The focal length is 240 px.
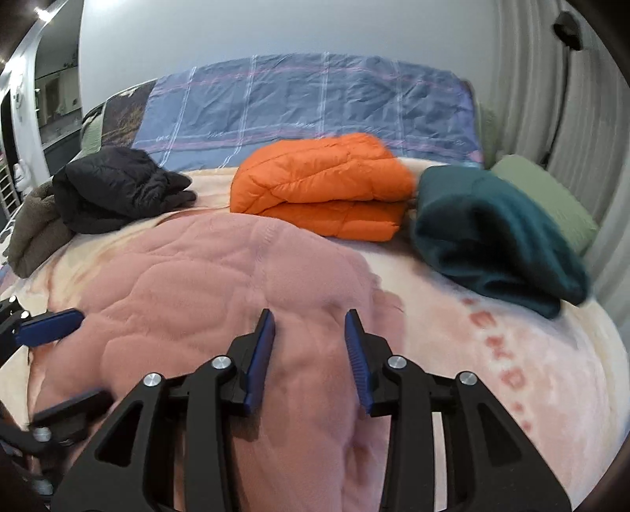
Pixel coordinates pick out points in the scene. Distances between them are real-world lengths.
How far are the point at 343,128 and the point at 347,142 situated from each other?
582mm

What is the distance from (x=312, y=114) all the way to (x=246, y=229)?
84.0 cm

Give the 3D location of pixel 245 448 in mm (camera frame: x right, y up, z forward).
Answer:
(-23, -67, 62)

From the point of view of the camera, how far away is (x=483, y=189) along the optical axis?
0.201 meters

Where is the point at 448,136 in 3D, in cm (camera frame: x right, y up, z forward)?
(54.4, 48.1, 76.9)

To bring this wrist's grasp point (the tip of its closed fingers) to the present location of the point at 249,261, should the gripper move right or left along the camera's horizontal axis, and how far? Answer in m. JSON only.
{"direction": "left", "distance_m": 0.037}

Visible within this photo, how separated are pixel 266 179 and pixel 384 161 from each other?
5.78 inches

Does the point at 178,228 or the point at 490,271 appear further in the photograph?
the point at 490,271

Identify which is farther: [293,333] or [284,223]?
[284,223]

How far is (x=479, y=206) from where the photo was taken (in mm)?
187

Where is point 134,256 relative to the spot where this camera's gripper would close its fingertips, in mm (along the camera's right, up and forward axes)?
(-121, 37, 2)

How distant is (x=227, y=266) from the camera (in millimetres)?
135

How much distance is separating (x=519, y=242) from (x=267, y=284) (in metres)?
0.239

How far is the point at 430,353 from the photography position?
6.83 inches

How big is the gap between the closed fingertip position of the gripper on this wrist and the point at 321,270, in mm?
31

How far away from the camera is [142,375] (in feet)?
0.252

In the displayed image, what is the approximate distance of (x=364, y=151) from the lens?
0.288m

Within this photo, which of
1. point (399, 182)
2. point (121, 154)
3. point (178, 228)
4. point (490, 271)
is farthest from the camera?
point (121, 154)

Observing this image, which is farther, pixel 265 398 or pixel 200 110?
pixel 200 110

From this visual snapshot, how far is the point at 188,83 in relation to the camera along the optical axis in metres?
0.788

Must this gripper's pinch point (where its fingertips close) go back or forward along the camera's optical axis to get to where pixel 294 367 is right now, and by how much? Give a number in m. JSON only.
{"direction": "back", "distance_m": 0.038}

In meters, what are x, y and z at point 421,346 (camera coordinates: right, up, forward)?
(0.092, -0.076, 0.180)

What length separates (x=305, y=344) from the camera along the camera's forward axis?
0.101 m

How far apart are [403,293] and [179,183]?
0.498 m

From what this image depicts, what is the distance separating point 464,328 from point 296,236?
6.84 inches

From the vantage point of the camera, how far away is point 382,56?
772mm

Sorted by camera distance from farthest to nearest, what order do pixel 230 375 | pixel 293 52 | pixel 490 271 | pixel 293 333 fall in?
pixel 293 52
pixel 490 271
pixel 293 333
pixel 230 375
